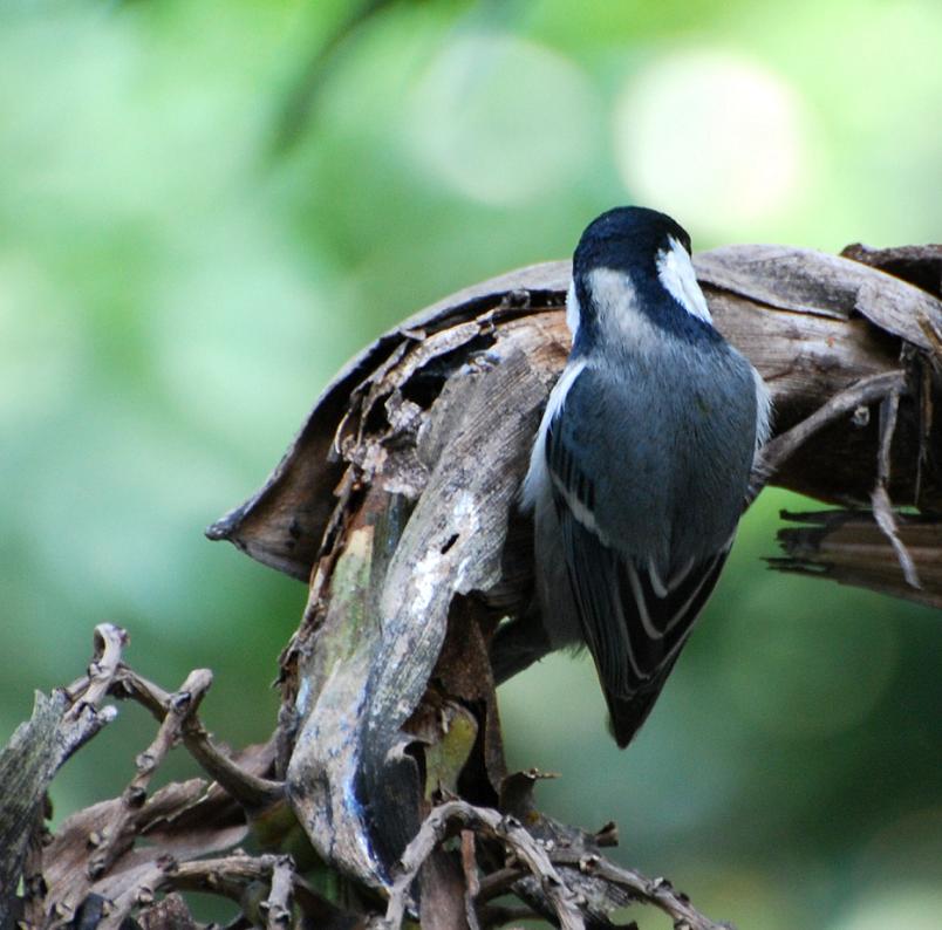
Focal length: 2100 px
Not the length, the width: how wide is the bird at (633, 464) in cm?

Around 4.7cm, I'd say.

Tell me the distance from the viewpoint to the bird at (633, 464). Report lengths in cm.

45.3cm, roughly.

